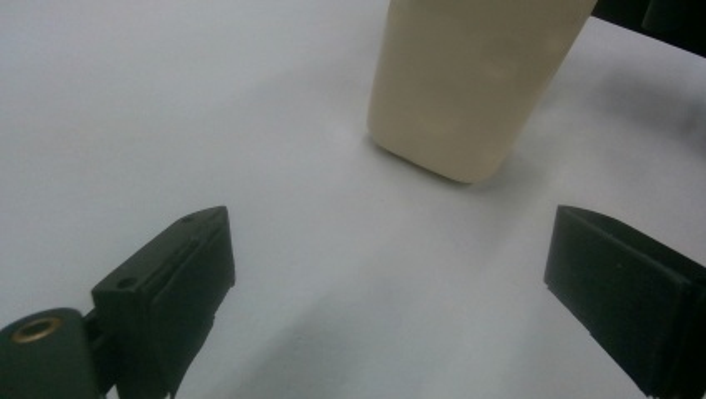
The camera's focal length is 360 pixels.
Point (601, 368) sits 15 centimetres from the camera.
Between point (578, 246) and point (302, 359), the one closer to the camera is point (578, 246).
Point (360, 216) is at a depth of 18 centimetres.
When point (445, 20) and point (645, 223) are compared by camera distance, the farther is point (645, 223).
